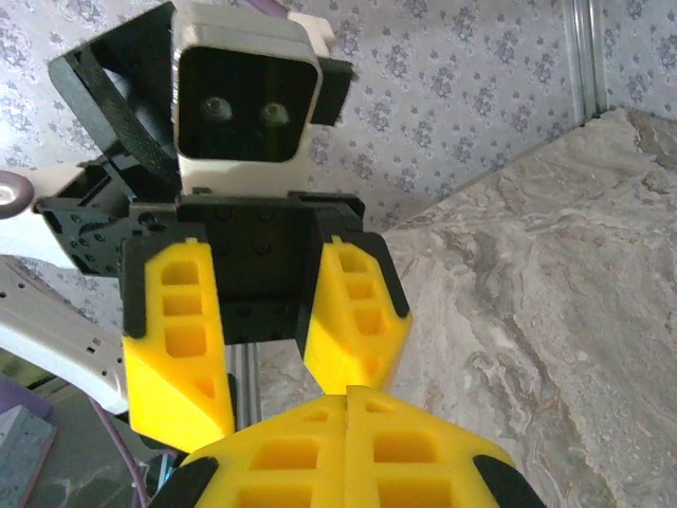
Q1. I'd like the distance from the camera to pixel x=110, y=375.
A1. 41.4 cm

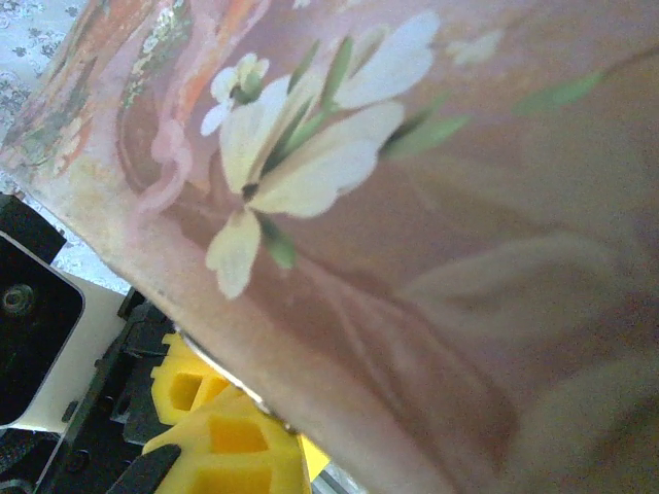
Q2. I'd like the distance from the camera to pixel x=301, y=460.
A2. 6.1 cm

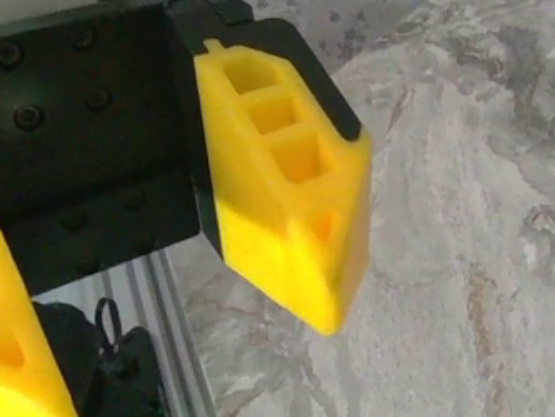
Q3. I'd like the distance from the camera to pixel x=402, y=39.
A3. 65.0 cm

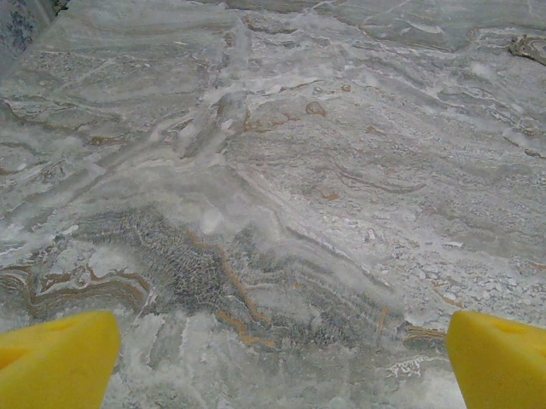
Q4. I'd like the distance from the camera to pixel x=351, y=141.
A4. 21.2 cm

